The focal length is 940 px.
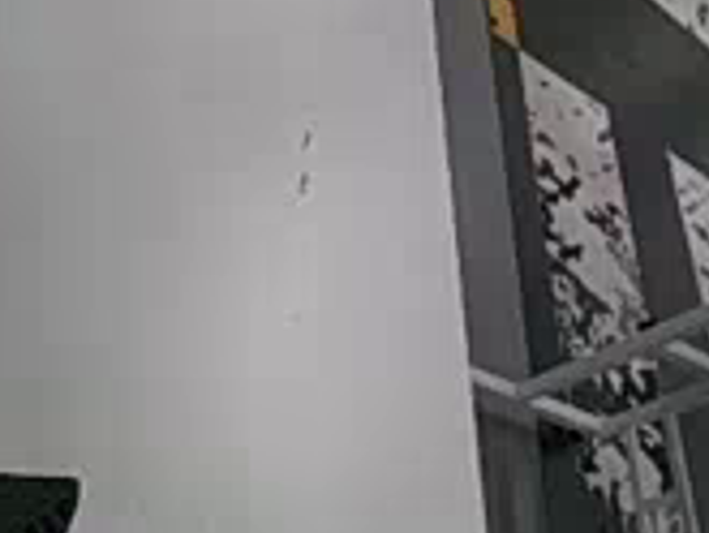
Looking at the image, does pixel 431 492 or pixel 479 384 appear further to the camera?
pixel 479 384

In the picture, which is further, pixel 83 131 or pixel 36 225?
pixel 83 131

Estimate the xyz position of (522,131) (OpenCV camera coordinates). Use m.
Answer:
(0.433, -0.350, 2.363)

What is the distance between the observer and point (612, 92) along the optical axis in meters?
2.846

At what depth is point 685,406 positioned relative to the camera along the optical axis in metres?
1.790

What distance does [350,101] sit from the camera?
67.0 centimetres

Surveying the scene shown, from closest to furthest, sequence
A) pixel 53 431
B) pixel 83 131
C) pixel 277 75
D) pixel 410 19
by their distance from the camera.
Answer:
pixel 53 431 < pixel 83 131 < pixel 277 75 < pixel 410 19

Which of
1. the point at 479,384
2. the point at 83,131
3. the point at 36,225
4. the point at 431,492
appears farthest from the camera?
the point at 479,384

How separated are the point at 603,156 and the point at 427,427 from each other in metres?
2.166

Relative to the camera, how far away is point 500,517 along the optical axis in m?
1.715

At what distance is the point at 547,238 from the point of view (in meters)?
2.222

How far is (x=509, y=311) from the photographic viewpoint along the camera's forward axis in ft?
6.560

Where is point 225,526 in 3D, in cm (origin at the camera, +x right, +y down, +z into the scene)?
(-6.1, 12.4, 46.4)

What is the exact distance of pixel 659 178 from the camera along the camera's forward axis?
110.50 inches

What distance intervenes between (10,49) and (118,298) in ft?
0.476

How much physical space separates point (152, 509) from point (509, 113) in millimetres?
2036

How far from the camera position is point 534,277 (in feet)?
6.961

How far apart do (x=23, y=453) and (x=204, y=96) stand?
249 mm

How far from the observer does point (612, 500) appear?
196.4 centimetres

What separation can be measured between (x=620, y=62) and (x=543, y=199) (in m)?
0.954

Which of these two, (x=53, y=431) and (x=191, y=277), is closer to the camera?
(x=53, y=431)

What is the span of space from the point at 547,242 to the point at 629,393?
0.406m

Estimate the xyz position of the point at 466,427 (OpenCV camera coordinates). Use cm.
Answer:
(7.3, 10.3, 60.9)
